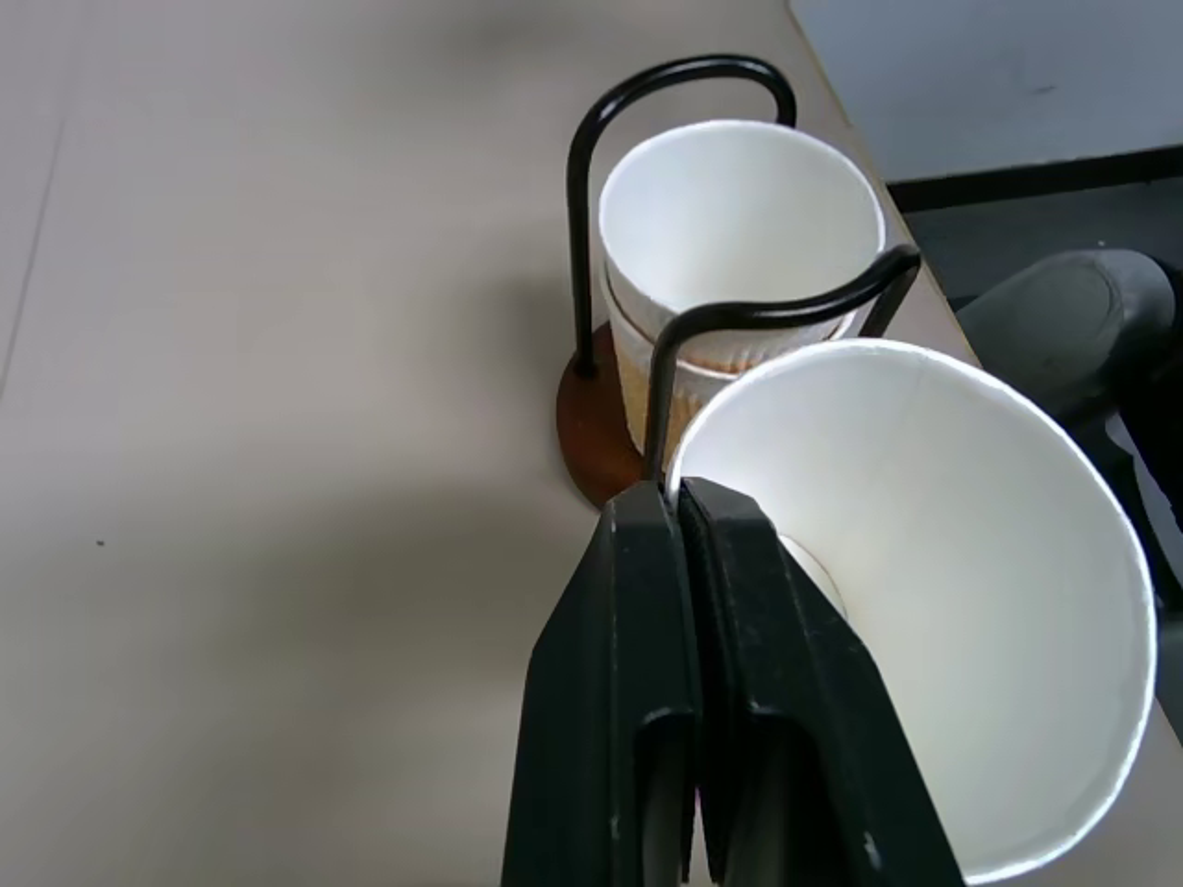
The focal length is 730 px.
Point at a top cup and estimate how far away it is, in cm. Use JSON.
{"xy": [721, 211], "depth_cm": 22.5}
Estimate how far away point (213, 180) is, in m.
0.349
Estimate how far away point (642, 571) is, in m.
0.069
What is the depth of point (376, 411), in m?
0.291
